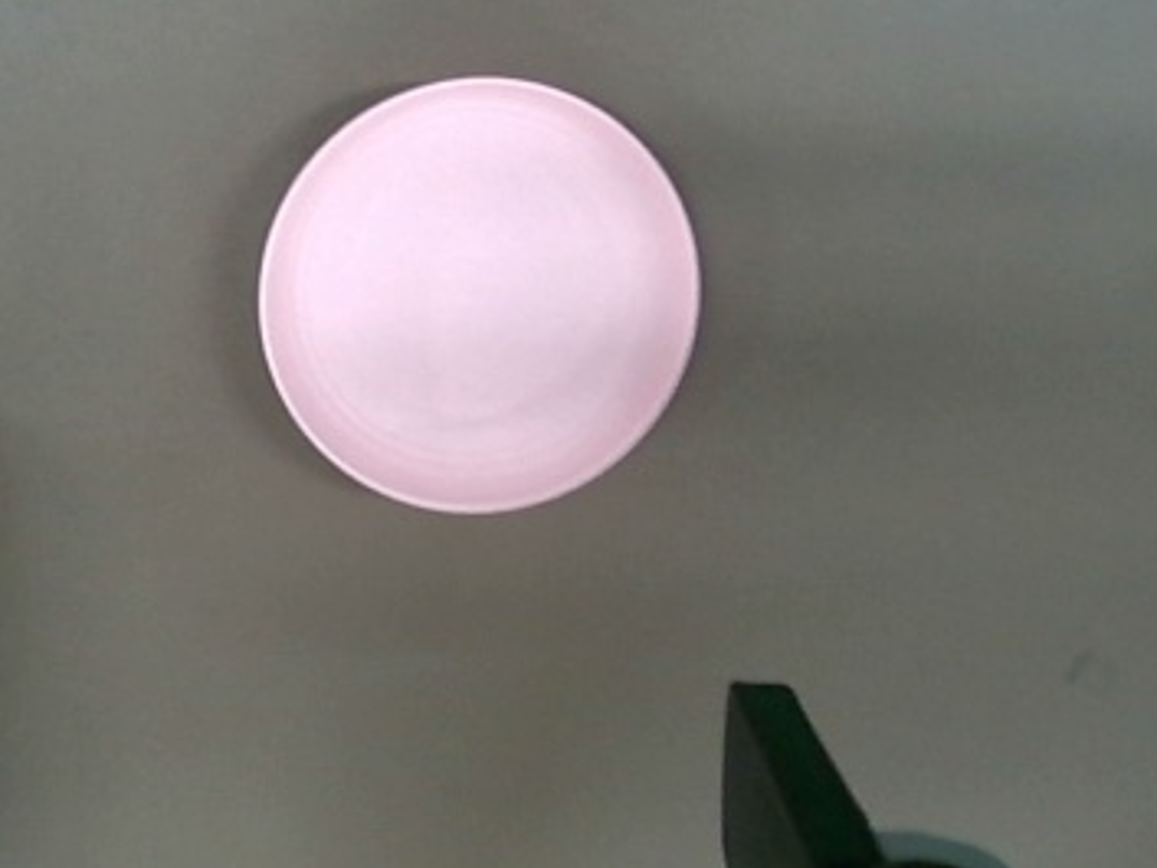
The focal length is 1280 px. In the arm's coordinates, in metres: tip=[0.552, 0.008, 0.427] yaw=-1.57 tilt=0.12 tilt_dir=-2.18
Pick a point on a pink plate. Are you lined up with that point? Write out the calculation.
Pink plate: pixel (480, 250)
Spot straight below the gripper: (318, 276)
Gap right in the image ~ 0.074 m
Gap up in the image ~ 0.009 m
Image right, in the arm's axes = (cos(yaw), sin(yaw)) = (cos(-1.57), sin(-1.57)) = (0.001, -1.000)
Image up, in the arm's axes = (-sin(yaw), cos(yaw)) = (1.000, 0.001)
Move = gap right * image right + gap up * image up = 0.074 * (0.001, -1.000) + 0.009 * (1.000, 0.001) = (0.009, -0.074) m
Goal = tip + move = (0.552, 0.008) + (0.009, -0.074) = (0.561, -0.066) m
Length of the move = sqrt(0.009**2 + (-0.074)**2) = 0.075 m
Lined up (within 0.02 m)? 0.075 >= 0.02, so no
